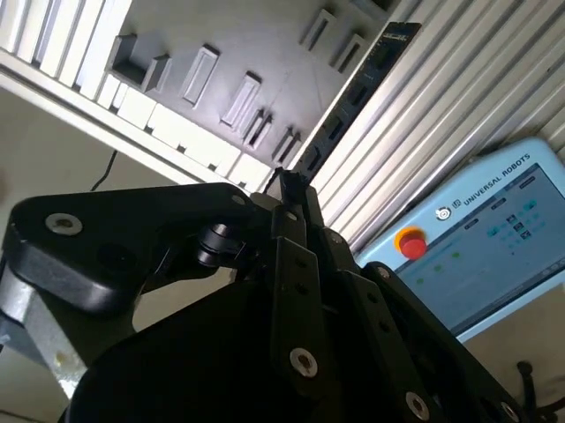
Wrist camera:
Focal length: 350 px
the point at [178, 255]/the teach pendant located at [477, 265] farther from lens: The teach pendant located at [477, 265]
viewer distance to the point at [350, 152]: 394 millimeters
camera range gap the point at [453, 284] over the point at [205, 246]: 345 millimeters
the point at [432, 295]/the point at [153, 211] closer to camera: The point at [153, 211]
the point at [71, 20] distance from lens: 326 millimeters
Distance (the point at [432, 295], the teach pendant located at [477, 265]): 68 millimeters
